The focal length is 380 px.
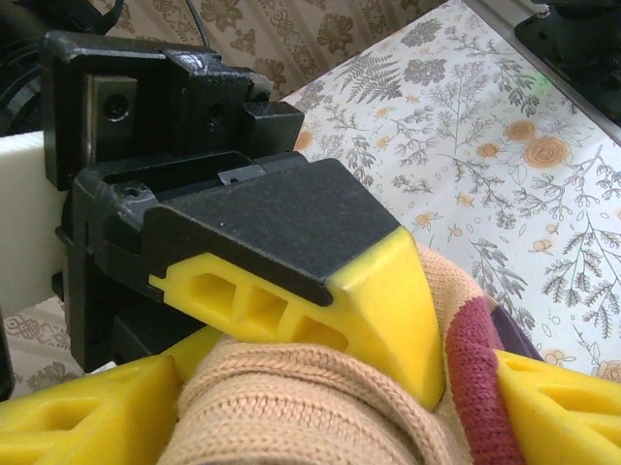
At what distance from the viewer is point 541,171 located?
0.373 metres

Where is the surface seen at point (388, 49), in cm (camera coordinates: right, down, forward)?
(11.9, -29.1, 59.6)

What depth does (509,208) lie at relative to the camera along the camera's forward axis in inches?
14.56

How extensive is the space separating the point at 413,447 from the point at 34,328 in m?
0.644

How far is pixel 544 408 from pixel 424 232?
350mm

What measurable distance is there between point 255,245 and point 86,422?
4.1cm

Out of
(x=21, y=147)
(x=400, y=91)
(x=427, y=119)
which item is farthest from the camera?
(x=400, y=91)

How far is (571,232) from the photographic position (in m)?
0.332

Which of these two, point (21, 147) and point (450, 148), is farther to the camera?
point (450, 148)

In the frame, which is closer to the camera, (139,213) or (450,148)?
(139,213)

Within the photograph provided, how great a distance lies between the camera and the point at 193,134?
97 mm

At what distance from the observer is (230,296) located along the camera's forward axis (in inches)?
3.09

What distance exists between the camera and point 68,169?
0.087 m

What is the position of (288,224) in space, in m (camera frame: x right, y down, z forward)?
(-0.005, -0.002, 0.077)

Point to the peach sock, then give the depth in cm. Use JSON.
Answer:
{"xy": [292, 408], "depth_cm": 6.1}

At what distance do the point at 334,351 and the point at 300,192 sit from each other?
3.7 centimetres

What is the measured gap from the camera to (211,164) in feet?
0.340

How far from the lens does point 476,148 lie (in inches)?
16.70
